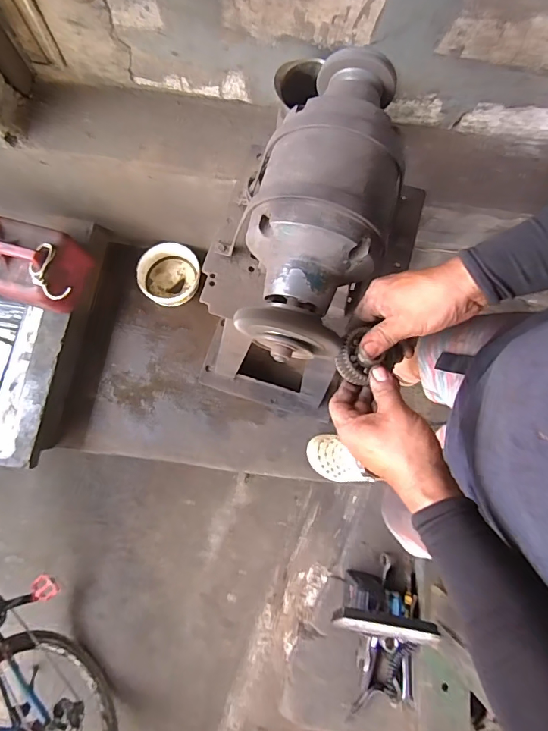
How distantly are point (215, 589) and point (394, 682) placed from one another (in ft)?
3.190

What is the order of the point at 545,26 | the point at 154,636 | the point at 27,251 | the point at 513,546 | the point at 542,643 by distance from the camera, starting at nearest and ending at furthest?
the point at 542,643 < the point at 513,546 < the point at 545,26 < the point at 27,251 < the point at 154,636

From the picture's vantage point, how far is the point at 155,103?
0.936 m

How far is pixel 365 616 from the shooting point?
1065 mm

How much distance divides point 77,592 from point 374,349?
2.056m

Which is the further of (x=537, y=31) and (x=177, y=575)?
(x=177, y=575)

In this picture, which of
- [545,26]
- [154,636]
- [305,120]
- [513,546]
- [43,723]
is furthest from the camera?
[154,636]

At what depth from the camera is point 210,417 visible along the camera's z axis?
1381mm

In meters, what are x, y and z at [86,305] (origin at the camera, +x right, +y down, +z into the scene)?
(-0.590, -0.201, 1.295)

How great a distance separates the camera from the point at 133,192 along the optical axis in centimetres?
107.1

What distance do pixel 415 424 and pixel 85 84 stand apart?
1050 millimetres

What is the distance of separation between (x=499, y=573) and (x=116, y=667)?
2.086m

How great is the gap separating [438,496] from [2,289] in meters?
1.119

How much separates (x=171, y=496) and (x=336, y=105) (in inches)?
77.04

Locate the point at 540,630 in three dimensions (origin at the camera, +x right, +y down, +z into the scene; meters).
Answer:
(0.192, 0.186, 0.366)

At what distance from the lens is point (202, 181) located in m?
0.986

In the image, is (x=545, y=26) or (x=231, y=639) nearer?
(x=545, y=26)

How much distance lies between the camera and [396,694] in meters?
1.306

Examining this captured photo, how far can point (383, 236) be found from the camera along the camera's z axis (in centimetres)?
47.8

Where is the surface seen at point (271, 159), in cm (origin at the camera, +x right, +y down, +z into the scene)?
(-0.5, -25.4, 49.2)

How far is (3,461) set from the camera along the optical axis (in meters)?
1.196

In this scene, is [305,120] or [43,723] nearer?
[305,120]

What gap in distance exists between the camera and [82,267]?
1.134 metres
